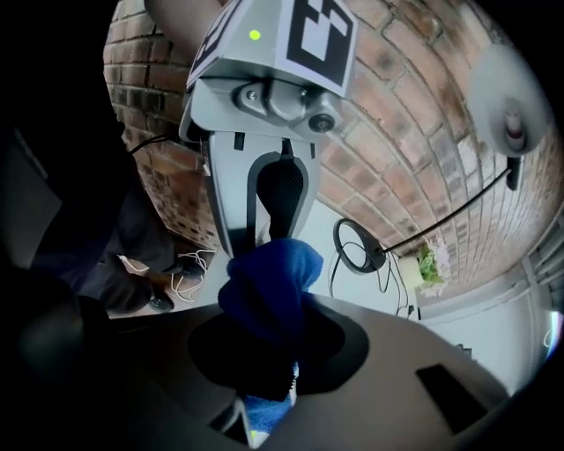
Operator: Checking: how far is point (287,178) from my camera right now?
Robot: 121 millimeters
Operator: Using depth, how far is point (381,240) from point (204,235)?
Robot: 768 millimeters
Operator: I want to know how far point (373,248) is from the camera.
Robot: 316 millimeters
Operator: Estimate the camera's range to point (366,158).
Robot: 216 millimeters
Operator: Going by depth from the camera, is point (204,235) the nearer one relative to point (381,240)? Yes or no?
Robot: No
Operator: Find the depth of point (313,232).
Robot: 255 millimeters
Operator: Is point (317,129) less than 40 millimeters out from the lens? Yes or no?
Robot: No
